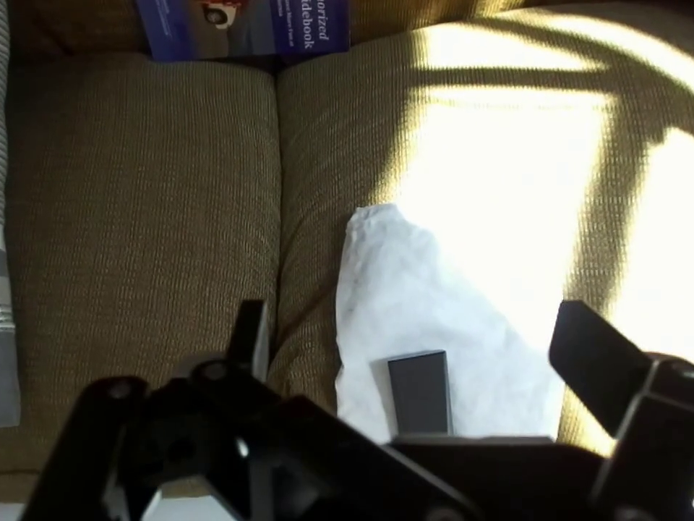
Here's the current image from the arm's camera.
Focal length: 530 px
Prompt: depth of the point at [112, 58]
Give it in centimeters.
Response: 59.1

Prompt: depth of the point at [406, 278]
Give it in centimeters.
Response: 44.7

Prompt: how far away is the draped white cloth pillow case seen at [396, 296] from the camera in this shot
Give it in centimeters.
Response: 44.5

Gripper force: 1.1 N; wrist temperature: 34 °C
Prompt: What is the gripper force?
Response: 1.1 N

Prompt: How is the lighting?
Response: Bright sunlight with deep shadows

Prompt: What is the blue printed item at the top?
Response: It appears to be a guidebook.

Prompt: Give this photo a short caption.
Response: Gripper above a sunlit couch

Prompt: Could you estimate how far the point at [572, 476] is from the camera in centimeters?
Response: 9.0

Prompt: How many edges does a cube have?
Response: 12 edges

